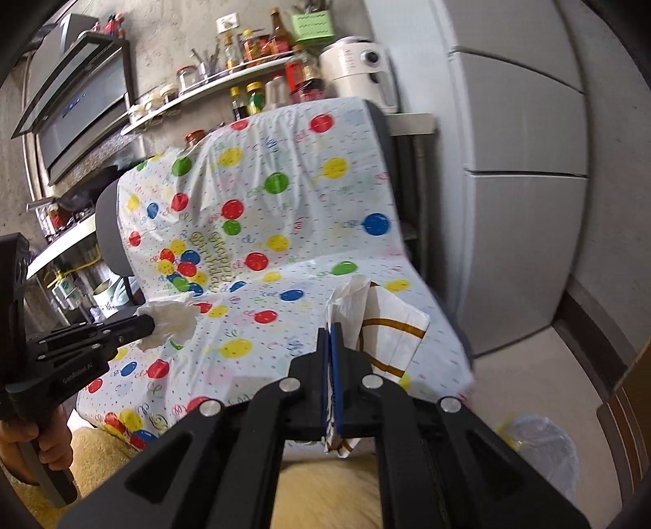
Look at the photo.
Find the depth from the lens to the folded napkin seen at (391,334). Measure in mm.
Approximately 136 mm.
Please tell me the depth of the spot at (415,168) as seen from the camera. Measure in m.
Approximately 0.564 m.
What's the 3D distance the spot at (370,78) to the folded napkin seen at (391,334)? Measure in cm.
Approximately 74.2 cm.
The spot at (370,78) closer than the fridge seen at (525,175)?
No.
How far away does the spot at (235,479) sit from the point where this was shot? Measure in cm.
Approximately 4.0 cm.
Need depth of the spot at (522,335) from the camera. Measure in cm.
Approximately 67.9 cm.
